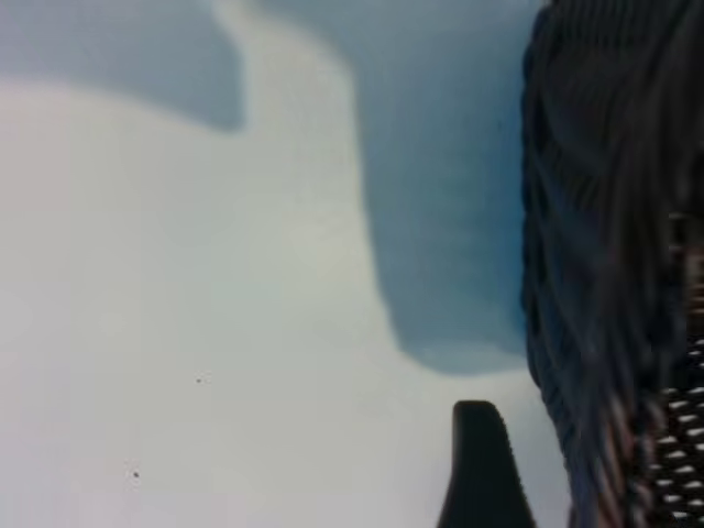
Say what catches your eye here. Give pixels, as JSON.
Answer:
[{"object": "basket wall", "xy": [616, 275]}]

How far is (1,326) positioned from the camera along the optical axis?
0.155m

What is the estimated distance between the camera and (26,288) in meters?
0.153
